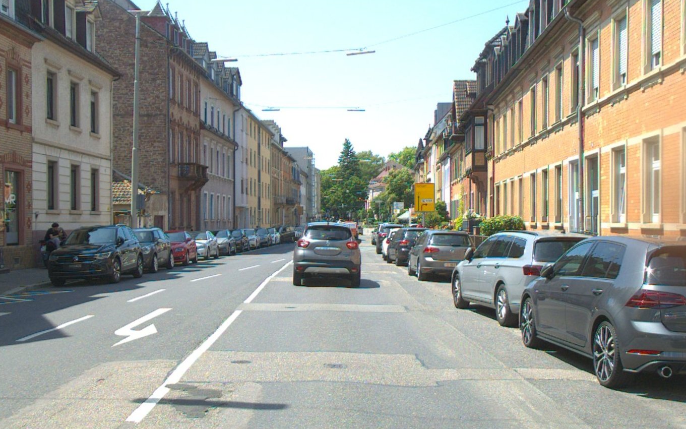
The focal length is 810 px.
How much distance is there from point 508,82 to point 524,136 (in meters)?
4.34

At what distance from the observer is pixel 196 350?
9562 mm

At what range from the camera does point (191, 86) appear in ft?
180

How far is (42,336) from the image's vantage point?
11.4 meters

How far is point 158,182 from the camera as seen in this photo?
47.9 metres

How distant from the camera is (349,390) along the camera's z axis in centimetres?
730

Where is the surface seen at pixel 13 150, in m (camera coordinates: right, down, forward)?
(-11.10, -2.06, 27.36)

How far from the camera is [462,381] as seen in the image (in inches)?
314

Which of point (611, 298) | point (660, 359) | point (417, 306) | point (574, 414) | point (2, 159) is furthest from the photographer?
point (2, 159)

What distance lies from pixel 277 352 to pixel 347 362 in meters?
1.02

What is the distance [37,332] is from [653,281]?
8.63 metres

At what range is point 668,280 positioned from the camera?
714 cm

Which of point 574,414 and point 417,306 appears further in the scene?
point 417,306

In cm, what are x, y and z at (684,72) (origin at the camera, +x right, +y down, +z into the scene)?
(703, -278, 1686)

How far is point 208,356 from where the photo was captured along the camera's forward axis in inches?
367

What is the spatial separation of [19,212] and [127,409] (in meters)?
23.7

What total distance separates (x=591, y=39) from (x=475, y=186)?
29.7 metres

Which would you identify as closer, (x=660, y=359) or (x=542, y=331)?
(x=660, y=359)

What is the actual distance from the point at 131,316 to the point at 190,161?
41.3 metres

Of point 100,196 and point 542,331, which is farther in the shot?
point 100,196

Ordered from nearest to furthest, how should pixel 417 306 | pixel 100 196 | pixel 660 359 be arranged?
pixel 660 359, pixel 417 306, pixel 100 196

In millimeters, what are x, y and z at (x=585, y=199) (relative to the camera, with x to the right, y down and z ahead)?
(7196, -415, 24204)

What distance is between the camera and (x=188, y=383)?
767 cm
